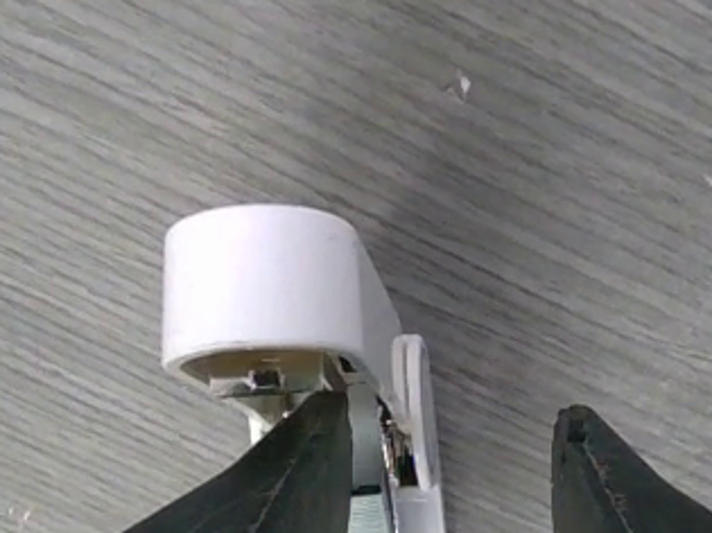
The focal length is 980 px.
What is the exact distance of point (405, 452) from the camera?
0.524 ft

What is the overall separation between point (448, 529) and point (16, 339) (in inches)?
3.37

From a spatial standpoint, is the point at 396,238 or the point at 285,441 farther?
the point at 396,238

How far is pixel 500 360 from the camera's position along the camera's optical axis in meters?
0.172

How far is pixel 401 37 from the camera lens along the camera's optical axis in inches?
6.42

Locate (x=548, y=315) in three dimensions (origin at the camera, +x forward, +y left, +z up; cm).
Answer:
(17.0, -3.4, -0.9)

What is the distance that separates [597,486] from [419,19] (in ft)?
0.293

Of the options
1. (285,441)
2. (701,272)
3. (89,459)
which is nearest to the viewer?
(285,441)

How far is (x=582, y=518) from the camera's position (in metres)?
0.102

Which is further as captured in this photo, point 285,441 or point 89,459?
point 89,459

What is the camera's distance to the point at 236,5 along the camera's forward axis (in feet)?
0.542

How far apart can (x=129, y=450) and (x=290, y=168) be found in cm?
6.1

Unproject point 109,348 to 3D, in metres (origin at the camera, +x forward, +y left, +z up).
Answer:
(0.180, 0.043, -0.015)

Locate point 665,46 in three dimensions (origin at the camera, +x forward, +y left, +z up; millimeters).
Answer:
(158, -51, 36)

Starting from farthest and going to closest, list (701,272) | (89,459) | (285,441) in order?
(89,459) > (701,272) > (285,441)

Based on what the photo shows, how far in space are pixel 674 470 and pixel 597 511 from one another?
0.280 ft

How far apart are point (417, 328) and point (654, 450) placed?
49 mm

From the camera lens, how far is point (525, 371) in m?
0.172

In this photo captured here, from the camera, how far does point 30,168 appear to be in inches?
6.88

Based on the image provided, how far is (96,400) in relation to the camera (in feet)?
0.599

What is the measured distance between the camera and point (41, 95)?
17.2cm

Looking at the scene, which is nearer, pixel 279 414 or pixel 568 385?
pixel 279 414

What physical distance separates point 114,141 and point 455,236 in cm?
6.0
